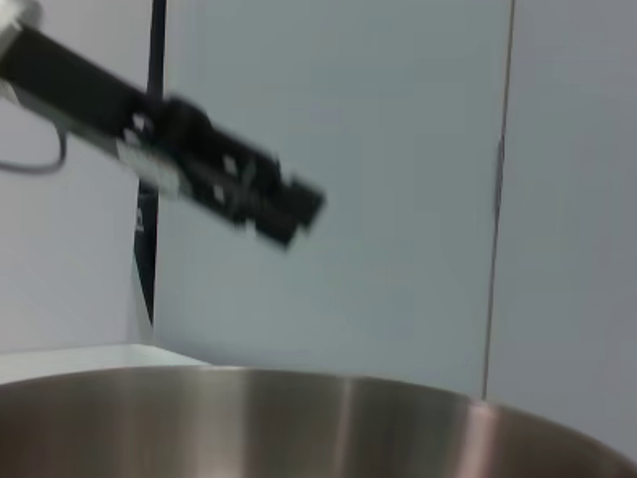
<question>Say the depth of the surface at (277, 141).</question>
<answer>797 mm.</answer>
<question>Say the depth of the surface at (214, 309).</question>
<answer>867 mm.</answer>
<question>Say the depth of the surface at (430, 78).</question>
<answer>679 mm.</answer>
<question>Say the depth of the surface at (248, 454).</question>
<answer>361 mm.</answer>
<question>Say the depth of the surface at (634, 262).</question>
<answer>574 mm.</answer>
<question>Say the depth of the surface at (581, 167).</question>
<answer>597 mm.</answer>
